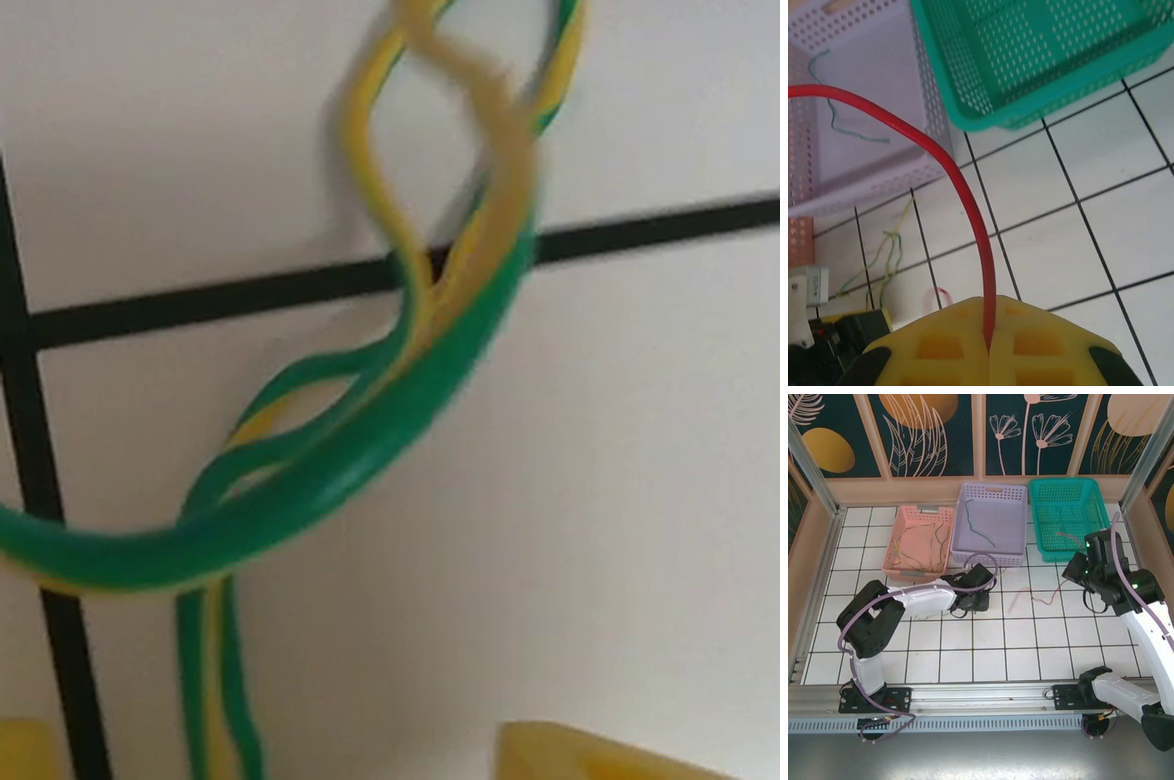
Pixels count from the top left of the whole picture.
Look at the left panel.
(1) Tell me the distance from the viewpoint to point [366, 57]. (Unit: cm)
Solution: ~10.9 centimetres
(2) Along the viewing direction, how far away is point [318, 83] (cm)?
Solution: ~10.8 centimetres
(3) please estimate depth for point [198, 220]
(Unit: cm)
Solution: ~10.6 centimetres
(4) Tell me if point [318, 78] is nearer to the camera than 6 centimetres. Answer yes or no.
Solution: no
